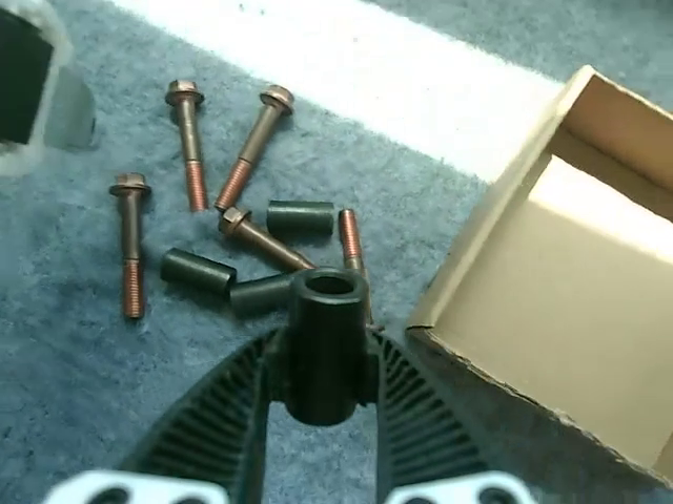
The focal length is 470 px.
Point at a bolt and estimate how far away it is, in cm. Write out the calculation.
Location: (277, 99)
Opposite edges: (216, 200), (285, 89)
Apparent size = sqrt((285 - 216)**2 + (200 - 89)**2) = 131 px
Physical size ~ 7.2 cm
Depth = focal length * physical size / apparent size = 470 * 7.2 / 131 = 25.8 cm
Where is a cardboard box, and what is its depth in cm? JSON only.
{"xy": [550, 294], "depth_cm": 25.8}
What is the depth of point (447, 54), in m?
0.288
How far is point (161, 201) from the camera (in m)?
0.258
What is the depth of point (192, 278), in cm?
23.6
